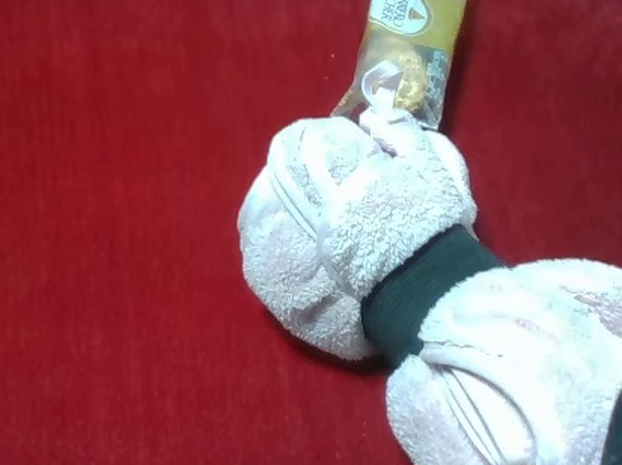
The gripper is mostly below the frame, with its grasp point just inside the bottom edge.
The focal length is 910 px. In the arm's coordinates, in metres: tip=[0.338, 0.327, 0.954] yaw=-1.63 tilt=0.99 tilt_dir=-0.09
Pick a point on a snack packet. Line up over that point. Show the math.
Snack packet: pixel (417, 8)
Spot straight below the gripper: below the picture
Gap right in the picture ≈ 0.119 m
Gap up in the picture ≈ 0.303 m
Picture right, in the arm's axes = (cos(yaw), sin(yaw)) = (cos(-1.63), sin(-1.63)) = (-0.059, -0.998)
Picture up, in the arm's axes = (-sin(yaw), cos(yaw)) = (0.998, -0.059)
Move = gap right × picture right + gap up × picture up = 0.119 × (-0.059, -0.998) + 0.303 × (0.998, -0.059) = (0.295, -0.137) m
Goal = tip + move = (0.338, 0.327) + (0.295, -0.137) = (0.633, 0.190) m
Length of the move = √(0.295² + (-0.137)²) = 0.325 m
Lined up to begin with (within 0.02 m)? 0.325 ≥ 0.02, so no
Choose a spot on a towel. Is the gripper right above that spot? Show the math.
Towel: pixel (347, 199)
Spot straight below the gripper: below the picture
Gap right in the picture ≈ 0.060 m
Gap up in the picture ≈ 0.152 m
Picture right, in the arm's axes = (cos(yaw), sin(yaw)) = (cos(-1.63), sin(-1.63)) = (-0.059, -0.998)
Picture up, in the arm's axes = (-sin(yaw), cos(yaw)) = (0.998, -0.059)
Move = gap right × picture right + gap up × picture up = 0.060 × (-0.059, -0.998) + 0.152 × (0.998, -0.059) = (0.148, -0.069) m
Goal = tip + move = (0.338, 0.327) + (0.148, -0.069) = (0.486, 0.258) m
Length of the move = √(0.148² + (-0.069)²) = 0.163 m
Lined up (within 0.02 m)? 0.163 ≥ 0.02, so no
